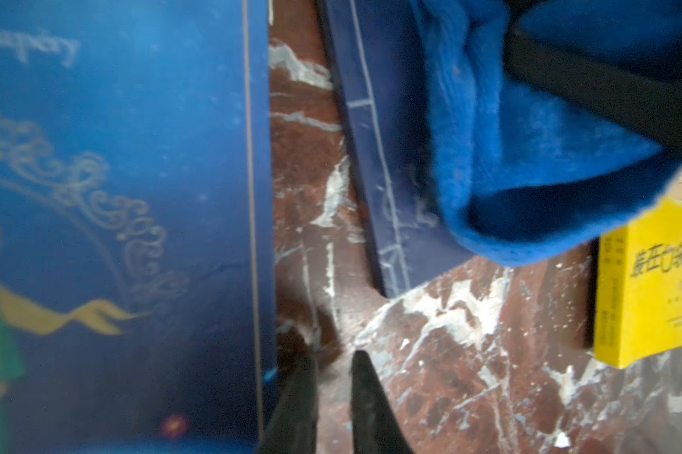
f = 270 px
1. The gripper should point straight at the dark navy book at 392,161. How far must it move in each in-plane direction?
Move 21 mm right and 59 mm up.
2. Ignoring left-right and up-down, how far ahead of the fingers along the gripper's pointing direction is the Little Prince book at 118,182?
Looks like 6 mm.
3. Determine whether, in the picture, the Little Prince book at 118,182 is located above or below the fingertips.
The Little Prince book at 118,182 appears above the fingertips in the picture.
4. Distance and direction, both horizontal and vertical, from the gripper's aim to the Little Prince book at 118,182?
Jog 58 mm left and 62 mm up.
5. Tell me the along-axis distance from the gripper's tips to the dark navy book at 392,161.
34 mm or so.
